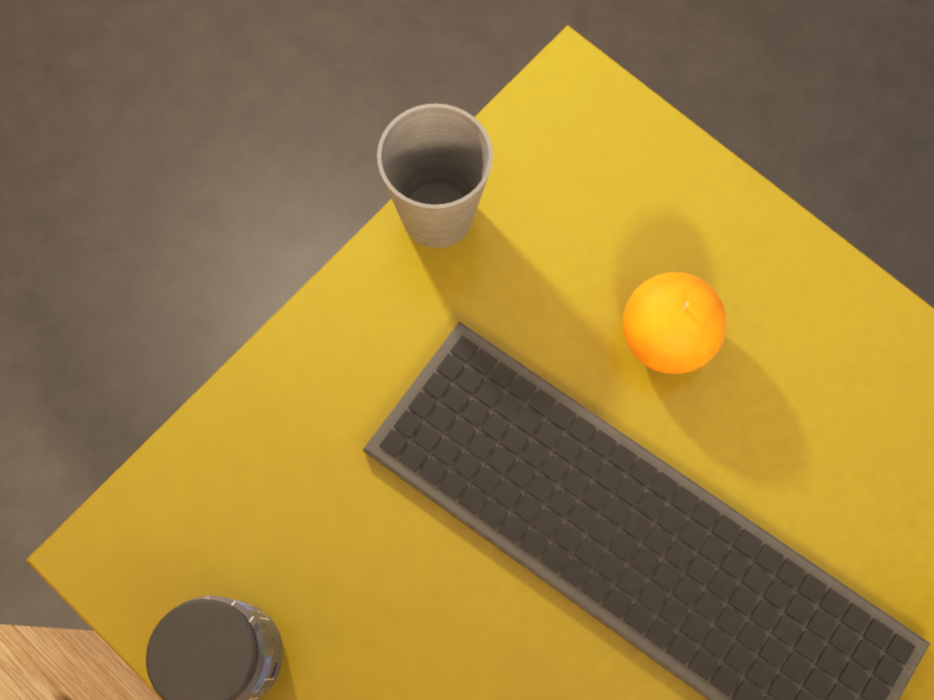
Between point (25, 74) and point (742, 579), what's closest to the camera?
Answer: Point (742, 579).
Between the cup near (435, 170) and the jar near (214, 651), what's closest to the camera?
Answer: The jar.
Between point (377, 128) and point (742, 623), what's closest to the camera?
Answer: Point (742, 623).
